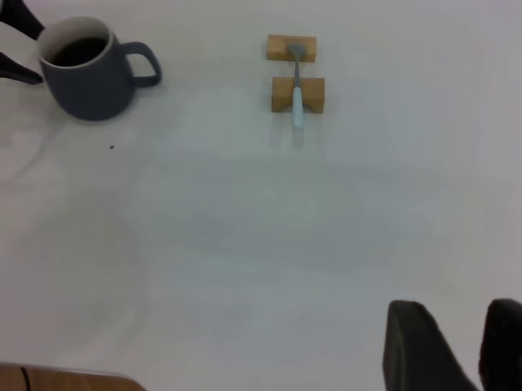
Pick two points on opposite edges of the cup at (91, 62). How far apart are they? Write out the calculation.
True size ~ 9.2 cm
Edges: (52, 94), (118, 42)
Size in pixels = sqrt((118 - 52)**2 + (94 - 42)**2) = 84 px
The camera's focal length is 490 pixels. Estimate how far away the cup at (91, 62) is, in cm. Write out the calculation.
Depth = focal length * true size / size in pixels = 490 * 9.2 / 84 = 53.7 cm
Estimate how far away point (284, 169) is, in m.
0.54
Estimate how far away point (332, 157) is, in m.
0.55
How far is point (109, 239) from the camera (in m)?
0.50
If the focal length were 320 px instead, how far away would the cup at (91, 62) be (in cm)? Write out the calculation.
Depth = focal length * true size / size in pixels = 320 * 9.2 / 84 = 35.0 cm
